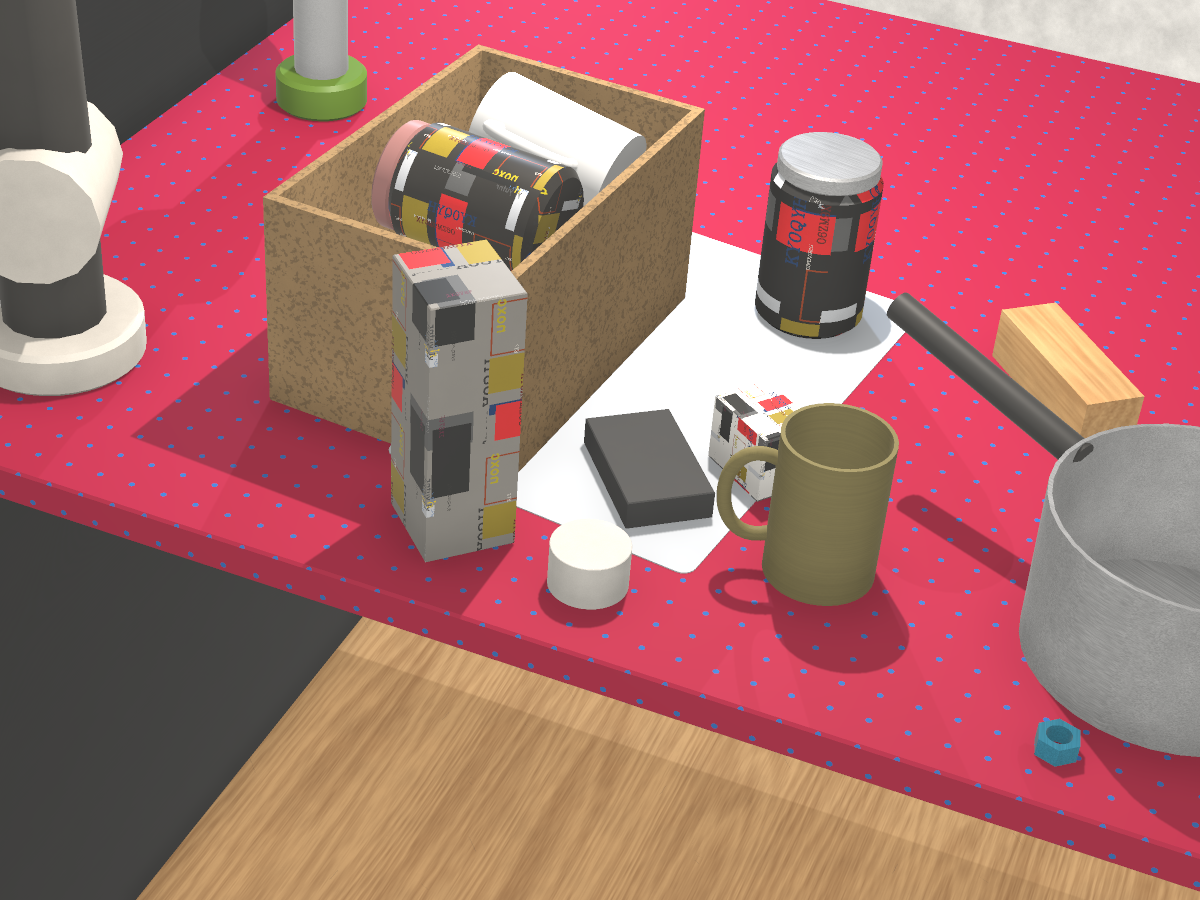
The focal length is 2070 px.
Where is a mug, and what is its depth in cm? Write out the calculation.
Location: (821, 502)
Opposite edges: (784, 594), (819, 403)
Apparent size = √((819 - 784)² + (594 - 403)²) = 194 px
True size ≈ 13.0 cm
Depth = focal length × true size / apparent size = 2070 × 13.0 / 194 = 138.7 cm
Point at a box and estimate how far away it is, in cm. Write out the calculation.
Location: (456, 397)
Opposite edges: (457, 554), (460, 244)
Apparent size = √((460 - 457)² + (554 - 244)²) = 310 px
True size ≈ 21.2 cm
Depth = focal length × true size / apparent size = 2070 × 21.2 / 310 = 141.6 cm
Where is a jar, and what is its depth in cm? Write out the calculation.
Location: (471, 191)
Opposite edges: (377, 164), (561, 225)
Apparent size = √((561 - 377)² + (225 - 164)²) = 194 px
True size ≈ 14.0 cm
Depth = focal length × true size / apparent size = 2070 × 14.0 / 194 = 149.4 cm
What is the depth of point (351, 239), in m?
1.41
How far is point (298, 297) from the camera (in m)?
1.46
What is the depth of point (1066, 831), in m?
1.25
